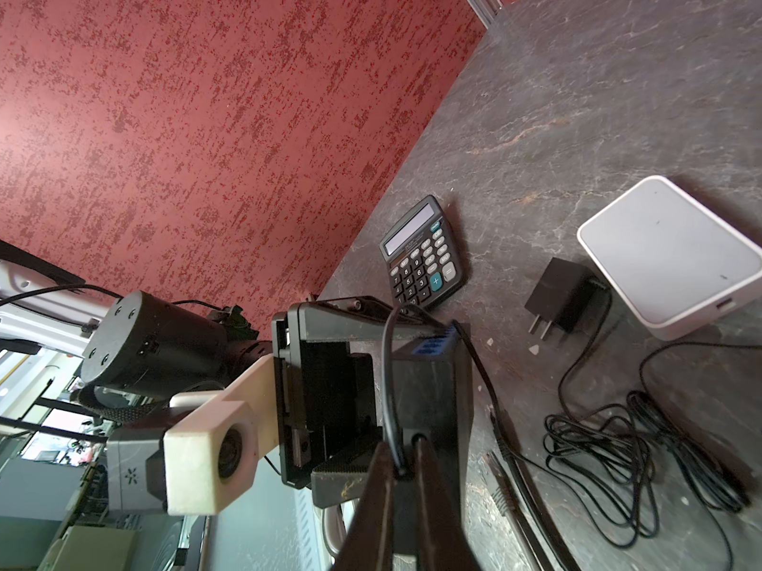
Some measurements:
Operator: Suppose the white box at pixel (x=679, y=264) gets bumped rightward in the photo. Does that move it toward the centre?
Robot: no
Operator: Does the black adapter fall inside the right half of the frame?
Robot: yes
